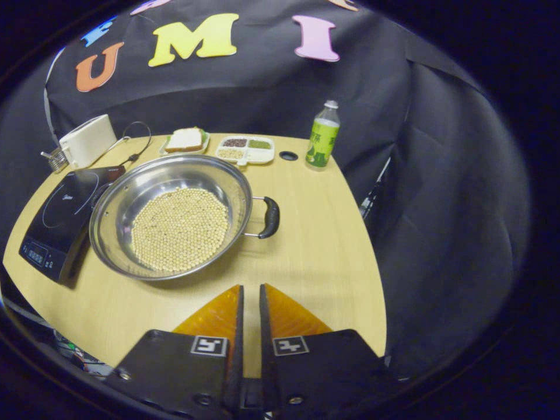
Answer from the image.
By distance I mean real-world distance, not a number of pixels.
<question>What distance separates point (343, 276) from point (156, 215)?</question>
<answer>roughly 369 mm</answer>
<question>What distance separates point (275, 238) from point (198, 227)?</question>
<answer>roughly 139 mm</answer>
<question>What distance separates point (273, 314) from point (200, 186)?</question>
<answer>roughly 342 mm</answer>
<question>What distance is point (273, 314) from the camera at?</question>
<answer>roughly 96 mm</answer>
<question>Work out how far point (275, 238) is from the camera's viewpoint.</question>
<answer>roughly 319 mm</answer>
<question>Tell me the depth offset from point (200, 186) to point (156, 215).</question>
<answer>roughly -56 mm</answer>
